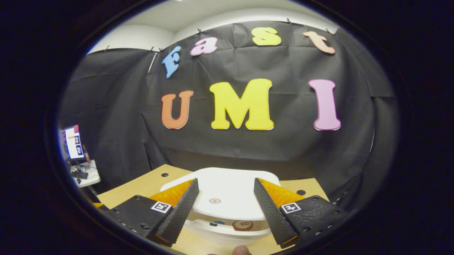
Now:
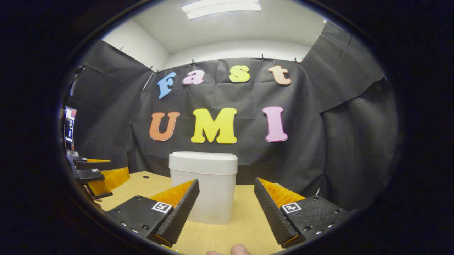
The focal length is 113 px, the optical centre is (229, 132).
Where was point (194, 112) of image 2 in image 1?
[211, 87]
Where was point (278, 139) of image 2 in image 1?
[330, 128]
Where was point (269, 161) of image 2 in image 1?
[313, 155]
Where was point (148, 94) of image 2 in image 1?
[154, 76]
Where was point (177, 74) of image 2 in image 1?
[183, 47]
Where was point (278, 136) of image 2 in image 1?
[330, 123]
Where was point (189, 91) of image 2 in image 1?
[201, 63]
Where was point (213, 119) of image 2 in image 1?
[239, 95]
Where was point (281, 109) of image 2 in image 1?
[332, 84]
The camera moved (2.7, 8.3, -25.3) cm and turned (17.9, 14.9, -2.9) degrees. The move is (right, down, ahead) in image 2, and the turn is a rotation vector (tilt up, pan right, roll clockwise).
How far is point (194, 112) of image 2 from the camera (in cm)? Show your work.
Match in image 1: (211, 87)
Lens distortion: too large to triangulate
Depth by eye ≈ 90.5 cm
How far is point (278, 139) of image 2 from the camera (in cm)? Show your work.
Match in image 1: (330, 128)
Lens distortion: too large to triangulate
Depth by eye ≈ 75.2 cm
